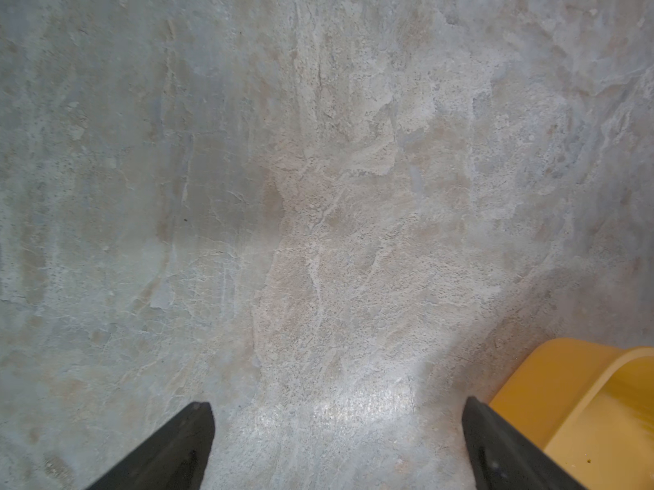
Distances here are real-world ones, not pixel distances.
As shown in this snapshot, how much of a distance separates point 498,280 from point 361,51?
199mm

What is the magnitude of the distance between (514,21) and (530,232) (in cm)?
16.1

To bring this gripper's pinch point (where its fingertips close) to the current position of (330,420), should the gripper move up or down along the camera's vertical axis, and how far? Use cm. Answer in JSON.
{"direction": "down", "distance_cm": 6.8}

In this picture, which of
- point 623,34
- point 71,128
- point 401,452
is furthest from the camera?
point 623,34

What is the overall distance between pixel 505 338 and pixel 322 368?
6.14 inches

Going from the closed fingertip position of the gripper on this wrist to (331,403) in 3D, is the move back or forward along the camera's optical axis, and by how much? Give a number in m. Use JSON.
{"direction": "forward", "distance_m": 0.107}

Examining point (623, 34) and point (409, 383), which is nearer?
point (409, 383)

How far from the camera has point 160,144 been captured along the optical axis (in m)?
0.185

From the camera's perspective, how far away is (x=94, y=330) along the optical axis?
17.9cm

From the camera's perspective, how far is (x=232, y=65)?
0.629 ft

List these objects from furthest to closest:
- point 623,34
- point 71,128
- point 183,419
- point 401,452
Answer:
point 623,34 > point 401,452 > point 71,128 > point 183,419

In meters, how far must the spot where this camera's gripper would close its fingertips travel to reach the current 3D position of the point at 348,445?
0.140

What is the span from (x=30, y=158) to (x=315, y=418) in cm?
24.0

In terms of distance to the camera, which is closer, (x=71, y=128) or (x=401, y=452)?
(x=71, y=128)

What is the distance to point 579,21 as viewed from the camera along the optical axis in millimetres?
231

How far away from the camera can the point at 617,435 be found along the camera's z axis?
233mm

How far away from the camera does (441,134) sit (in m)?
0.214

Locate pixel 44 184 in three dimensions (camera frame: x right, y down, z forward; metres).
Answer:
(-0.171, -0.034, 0.177)

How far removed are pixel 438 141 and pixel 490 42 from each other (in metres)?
0.088

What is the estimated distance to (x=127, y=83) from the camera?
0.183 metres

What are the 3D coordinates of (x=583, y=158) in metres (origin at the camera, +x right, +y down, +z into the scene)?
(0.225, -0.071, 0.232)

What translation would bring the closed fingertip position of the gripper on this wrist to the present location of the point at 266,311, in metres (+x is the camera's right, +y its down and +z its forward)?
(-0.047, -0.010, 0.101)

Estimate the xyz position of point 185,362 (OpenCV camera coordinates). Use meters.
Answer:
(-0.094, 0.074, 0.186)

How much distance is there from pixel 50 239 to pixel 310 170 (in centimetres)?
16.6

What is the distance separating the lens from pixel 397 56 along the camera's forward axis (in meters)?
0.208

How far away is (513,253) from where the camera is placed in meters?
0.223

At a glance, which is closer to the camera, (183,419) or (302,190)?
(183,419)
